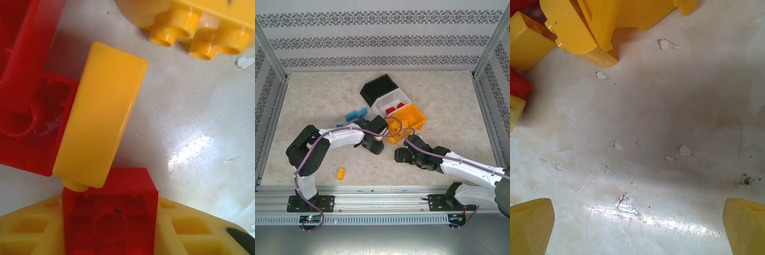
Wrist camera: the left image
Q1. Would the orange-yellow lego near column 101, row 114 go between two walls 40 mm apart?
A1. Yep.

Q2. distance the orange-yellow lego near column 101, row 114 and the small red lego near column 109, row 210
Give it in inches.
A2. ~1.3 in

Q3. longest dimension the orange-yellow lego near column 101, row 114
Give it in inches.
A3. close to 1.7 in

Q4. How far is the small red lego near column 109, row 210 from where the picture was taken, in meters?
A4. Approximately 0.067 m.

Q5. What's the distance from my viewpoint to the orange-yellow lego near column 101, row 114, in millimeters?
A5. Looks like 56 mm.

